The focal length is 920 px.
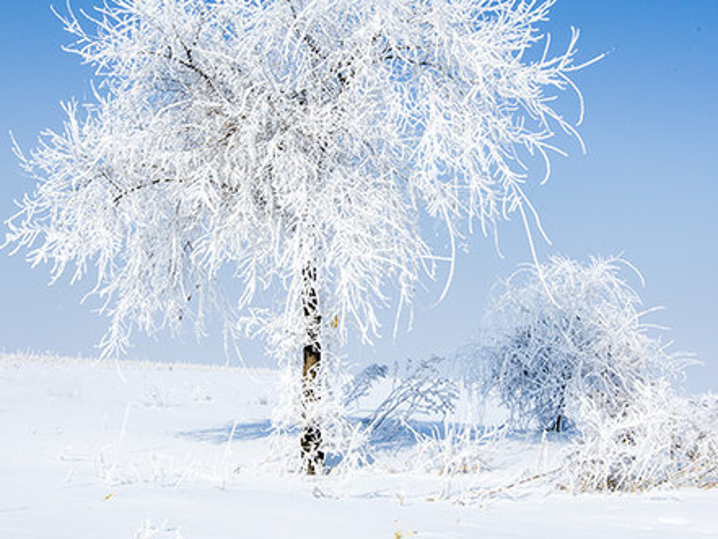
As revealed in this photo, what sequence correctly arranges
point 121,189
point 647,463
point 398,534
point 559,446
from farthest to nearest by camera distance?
1. point 559,446
2. point 121,189
3. point 647,463
4. point 398,534

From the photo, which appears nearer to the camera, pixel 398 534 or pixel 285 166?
pixel 398 534

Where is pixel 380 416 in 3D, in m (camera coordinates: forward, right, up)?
(10.71, 0.24, -1.67)

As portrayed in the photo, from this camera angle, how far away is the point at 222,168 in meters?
9.06

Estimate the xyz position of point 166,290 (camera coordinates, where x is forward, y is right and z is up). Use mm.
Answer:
(9989, -2061, -220)

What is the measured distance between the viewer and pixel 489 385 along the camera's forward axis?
13.2 meters

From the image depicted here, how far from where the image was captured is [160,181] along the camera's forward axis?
9586 millimetres

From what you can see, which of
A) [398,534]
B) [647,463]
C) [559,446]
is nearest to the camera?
[398,534]

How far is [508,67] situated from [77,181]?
179 inches

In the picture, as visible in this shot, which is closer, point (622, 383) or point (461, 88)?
point (461, 88)

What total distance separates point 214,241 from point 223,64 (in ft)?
5.70

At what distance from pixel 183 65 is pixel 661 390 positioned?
18.8ft

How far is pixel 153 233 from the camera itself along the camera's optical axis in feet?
32.0

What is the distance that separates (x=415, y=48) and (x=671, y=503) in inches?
188

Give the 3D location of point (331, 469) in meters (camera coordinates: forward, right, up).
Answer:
(9.46, -0.28, -2.01)

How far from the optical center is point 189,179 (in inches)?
359

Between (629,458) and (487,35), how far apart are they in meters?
4.11

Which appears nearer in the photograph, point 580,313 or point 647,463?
point 647,463

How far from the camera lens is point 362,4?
29.0 feet

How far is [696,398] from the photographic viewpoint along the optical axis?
34.2 ft

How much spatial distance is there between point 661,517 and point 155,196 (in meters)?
5.85

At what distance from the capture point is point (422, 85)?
888 centimetres

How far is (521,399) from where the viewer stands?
515 inches
